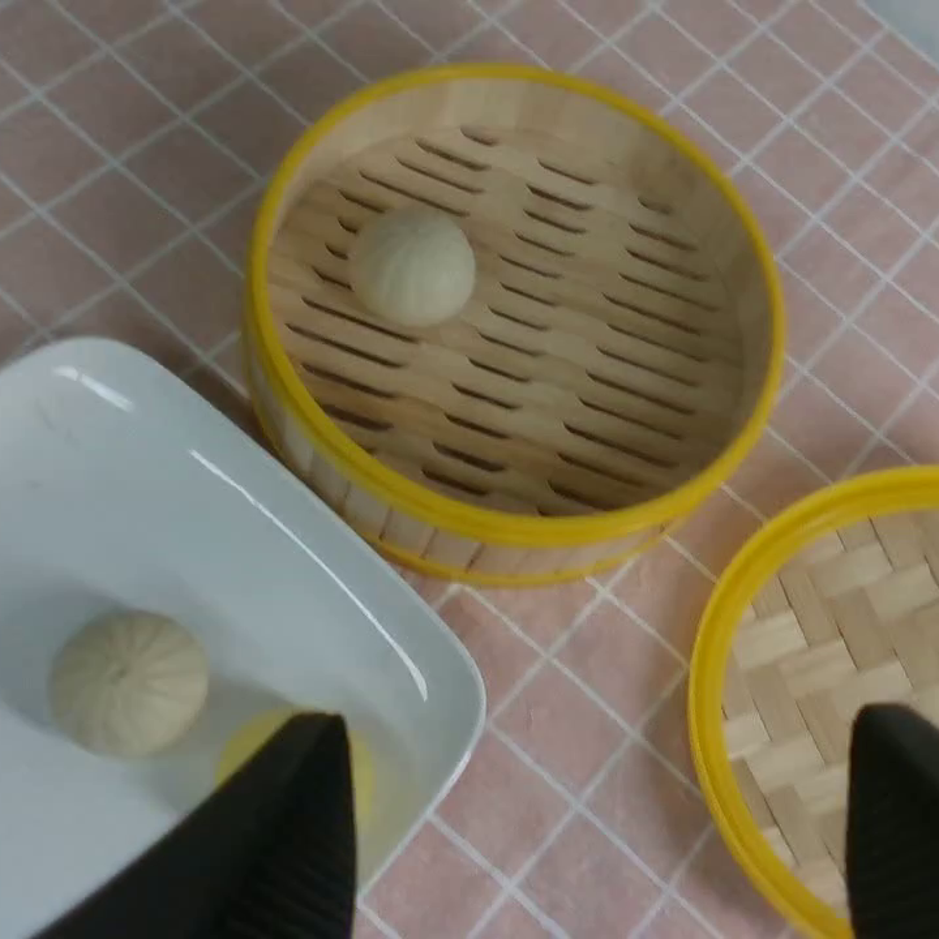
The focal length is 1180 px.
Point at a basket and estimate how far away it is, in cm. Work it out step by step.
Pixel: (514, 434)
Edges: (312, 126), (692, 507)
Size in pixels = √((692 − 312)² + (507 − 126)²) = 538 px
Physical size ≈ 21.6 cm
Depth = focal length × physical size ÷ size in pixels = 1180 × 21.6 ÷ 538 = 47.4 cm
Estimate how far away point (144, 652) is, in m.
0.409
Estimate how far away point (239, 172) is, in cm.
54.1
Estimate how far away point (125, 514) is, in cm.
46.4
